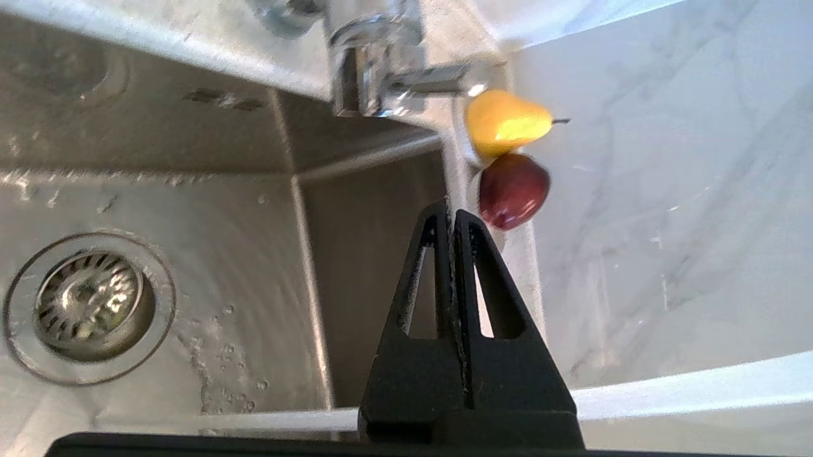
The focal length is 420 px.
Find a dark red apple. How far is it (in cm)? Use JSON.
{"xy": [513, 189], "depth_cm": 47.2}
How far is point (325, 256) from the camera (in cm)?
55.4
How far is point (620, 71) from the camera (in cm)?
50.1
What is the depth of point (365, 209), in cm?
52.5
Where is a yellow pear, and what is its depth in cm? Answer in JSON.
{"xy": [505, 120], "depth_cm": 48.0}
